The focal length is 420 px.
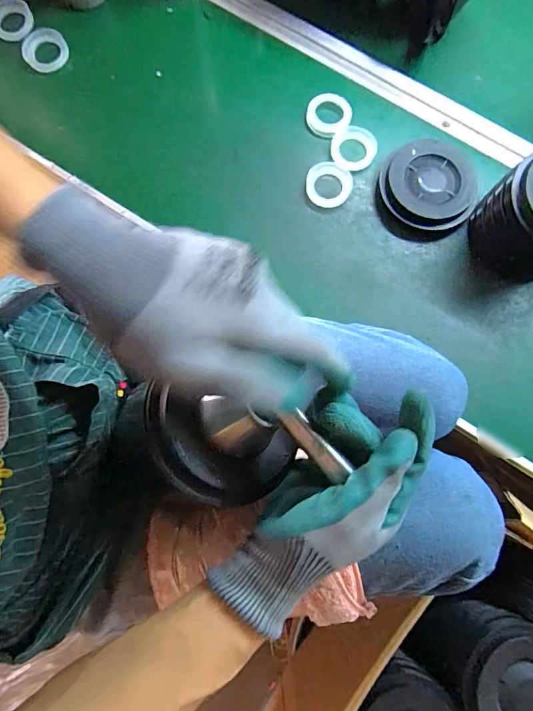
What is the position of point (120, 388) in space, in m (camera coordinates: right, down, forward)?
(-0.139, 0.032, 0.401)

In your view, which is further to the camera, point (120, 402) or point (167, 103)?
point (167, 103)

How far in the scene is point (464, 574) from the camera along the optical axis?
1.085 ft

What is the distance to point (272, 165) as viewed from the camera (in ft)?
1.806

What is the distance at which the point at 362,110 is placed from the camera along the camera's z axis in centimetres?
56.1

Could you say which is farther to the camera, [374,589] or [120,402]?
[120,402]

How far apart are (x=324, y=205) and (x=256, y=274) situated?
367mm

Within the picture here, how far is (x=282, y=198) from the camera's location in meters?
0.541

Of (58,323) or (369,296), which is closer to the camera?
(58,323)

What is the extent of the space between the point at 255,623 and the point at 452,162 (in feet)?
1.787

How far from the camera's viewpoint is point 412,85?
0.575 metres

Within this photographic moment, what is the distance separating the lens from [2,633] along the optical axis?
1.178 feet

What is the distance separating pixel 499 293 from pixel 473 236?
78mm

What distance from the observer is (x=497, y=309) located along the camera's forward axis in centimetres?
51.6

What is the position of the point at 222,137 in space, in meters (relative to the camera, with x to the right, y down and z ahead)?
(-0.060, -0.298, 0.573)

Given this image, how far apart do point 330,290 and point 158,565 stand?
13.68 inches

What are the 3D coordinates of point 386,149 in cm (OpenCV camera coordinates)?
(15.5, -26.8, 54.5)

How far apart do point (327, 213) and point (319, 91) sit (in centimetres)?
17.7

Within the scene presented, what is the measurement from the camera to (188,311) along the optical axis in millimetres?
196

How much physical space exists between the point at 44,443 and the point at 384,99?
0.591 metres

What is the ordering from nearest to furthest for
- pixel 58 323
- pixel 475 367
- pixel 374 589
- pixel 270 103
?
pixel 374 589, pixel 58 323, pixel 475 367, pixel 270 103

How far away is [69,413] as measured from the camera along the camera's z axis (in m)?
0.364

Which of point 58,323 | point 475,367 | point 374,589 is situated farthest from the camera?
point 475,367
